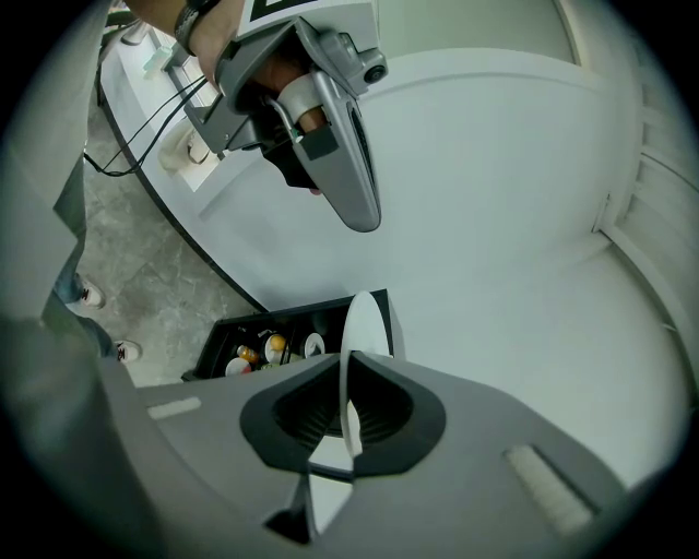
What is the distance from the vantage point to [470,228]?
60.4 centimetres

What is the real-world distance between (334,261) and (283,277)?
0.334 metres

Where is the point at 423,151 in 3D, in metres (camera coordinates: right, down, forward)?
(0.240, -0.415, 0.444)

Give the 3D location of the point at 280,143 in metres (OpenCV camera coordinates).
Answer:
(-0.057, -0.108, 0.107)

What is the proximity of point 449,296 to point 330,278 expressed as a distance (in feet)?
2.194

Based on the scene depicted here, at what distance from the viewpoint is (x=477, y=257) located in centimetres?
69.4

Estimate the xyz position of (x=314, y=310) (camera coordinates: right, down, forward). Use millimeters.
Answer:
(-135, 127, 595)

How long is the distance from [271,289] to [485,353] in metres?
1.206

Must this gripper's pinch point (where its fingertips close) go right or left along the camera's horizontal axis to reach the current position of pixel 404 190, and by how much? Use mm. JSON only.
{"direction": "right", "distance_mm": 202}

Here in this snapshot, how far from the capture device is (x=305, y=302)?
104.4 cm

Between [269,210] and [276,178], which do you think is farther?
[269,210]

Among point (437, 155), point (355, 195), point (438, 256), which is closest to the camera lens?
point (355, 195)

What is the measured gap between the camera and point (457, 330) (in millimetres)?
710

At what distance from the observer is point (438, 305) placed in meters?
0.838

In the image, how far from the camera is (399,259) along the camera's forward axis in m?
0.750

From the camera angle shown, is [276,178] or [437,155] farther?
[276,178]

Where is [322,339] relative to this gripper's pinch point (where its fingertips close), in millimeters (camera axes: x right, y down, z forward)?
(-127, 249, 653)

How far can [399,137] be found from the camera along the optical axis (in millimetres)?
425

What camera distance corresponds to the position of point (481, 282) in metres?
0.785

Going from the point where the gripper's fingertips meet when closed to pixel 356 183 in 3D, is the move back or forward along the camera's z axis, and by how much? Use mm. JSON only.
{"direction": "back", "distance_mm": 19}

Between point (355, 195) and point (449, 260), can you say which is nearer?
point (355, 195)

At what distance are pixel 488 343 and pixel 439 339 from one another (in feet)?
0.776

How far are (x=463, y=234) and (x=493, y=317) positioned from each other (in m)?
0.446

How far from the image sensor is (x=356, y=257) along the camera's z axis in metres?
0.762

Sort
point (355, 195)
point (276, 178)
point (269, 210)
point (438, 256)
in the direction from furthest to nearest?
point (438, 256)
point (269, 210)
point (276, 178)
point (355, 195)

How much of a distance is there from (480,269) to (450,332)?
0.369 meters

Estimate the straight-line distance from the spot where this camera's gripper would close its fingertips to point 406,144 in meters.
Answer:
0.615
